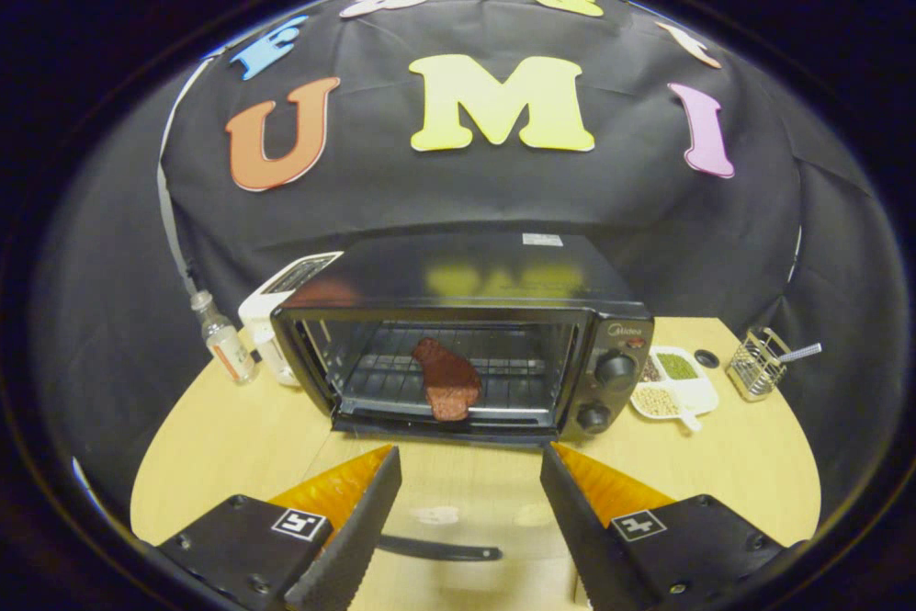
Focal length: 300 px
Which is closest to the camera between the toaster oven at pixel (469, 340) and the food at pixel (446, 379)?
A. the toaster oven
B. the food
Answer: B.
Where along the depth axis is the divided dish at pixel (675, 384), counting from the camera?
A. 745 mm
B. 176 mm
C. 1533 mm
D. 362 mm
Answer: D.
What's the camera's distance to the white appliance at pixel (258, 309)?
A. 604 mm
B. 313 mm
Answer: B.
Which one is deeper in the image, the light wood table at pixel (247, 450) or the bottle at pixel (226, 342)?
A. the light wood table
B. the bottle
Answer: B.
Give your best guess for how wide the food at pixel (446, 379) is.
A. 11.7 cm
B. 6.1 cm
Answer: B.
